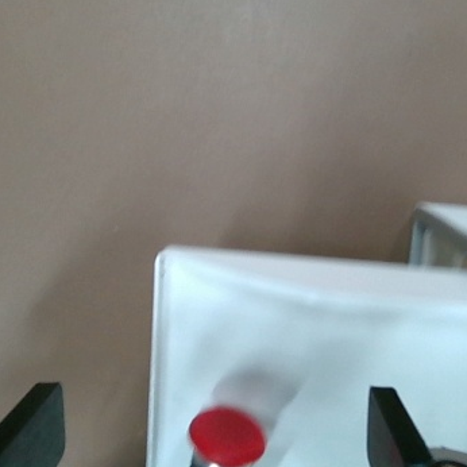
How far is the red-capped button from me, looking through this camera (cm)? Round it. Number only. 26
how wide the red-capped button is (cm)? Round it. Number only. 4
